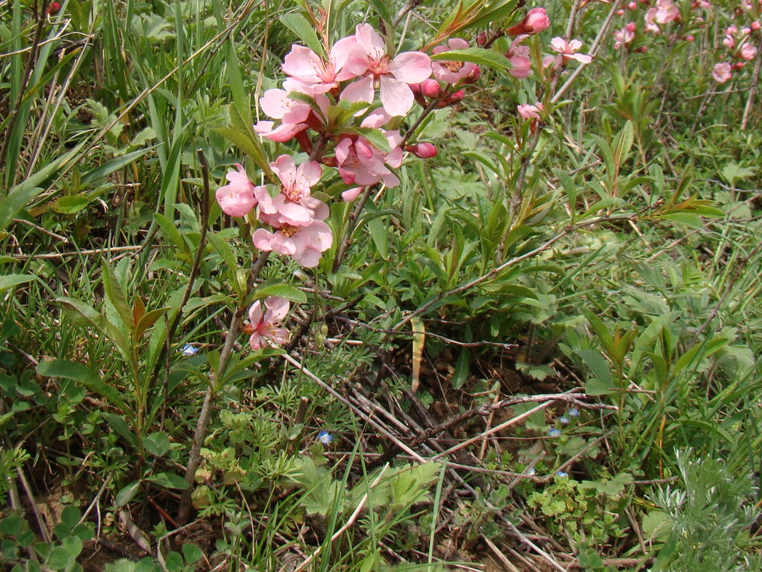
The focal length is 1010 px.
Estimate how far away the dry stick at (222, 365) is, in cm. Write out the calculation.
Edges: (260, 255), (177, 522)
Actual span ≈ 9.7 cm
Span in pixels = √((260 − 177)² + (522 − 255)²) = 280 px
Depth = focal length × actual span ÷ span in pixels = 1010 × 9.7 ÷ 280 = 35.0 cm
